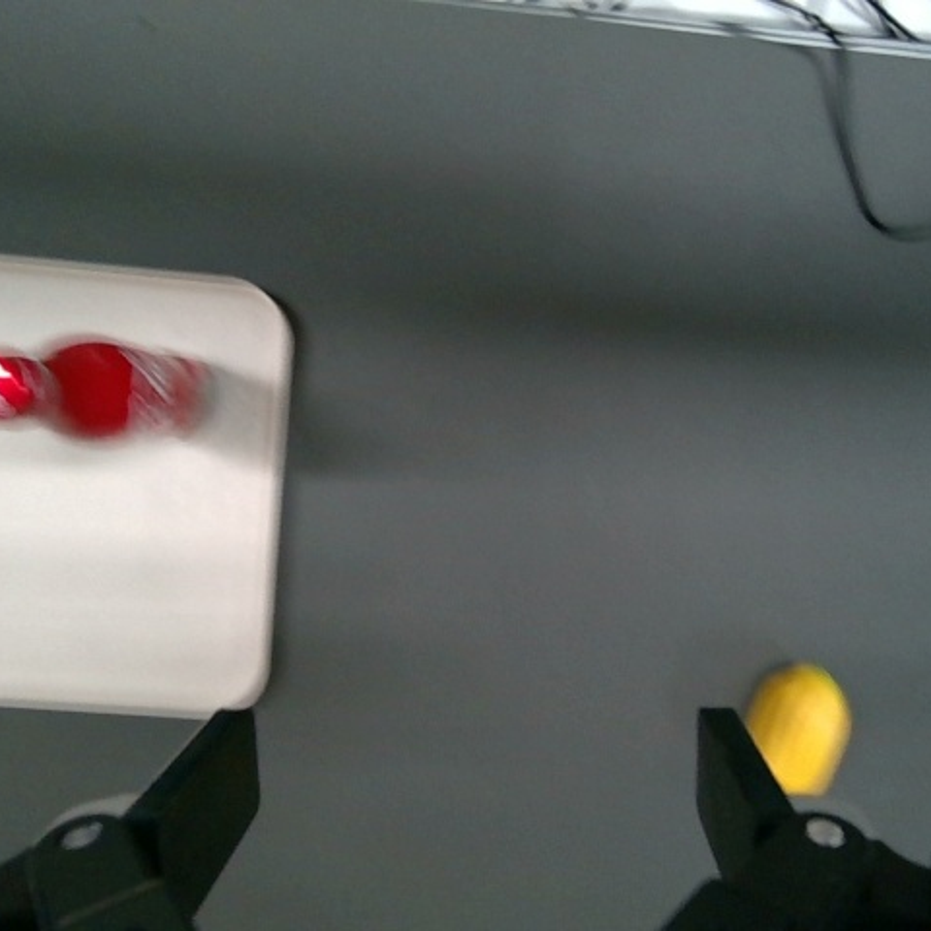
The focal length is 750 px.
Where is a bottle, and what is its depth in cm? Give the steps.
Location: (99, 388)
Edges: (76, 342), (76, 435)
Span in the image = 435 − 342 = 93 px
True span ≈ 4.2 cm
Distance = focal length × true span ÷ span in the image = 750 × 4.2 ÷ 93 = 33.9 cm
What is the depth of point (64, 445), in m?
0.451
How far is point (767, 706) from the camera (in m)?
0.479
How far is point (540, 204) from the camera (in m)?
0.472
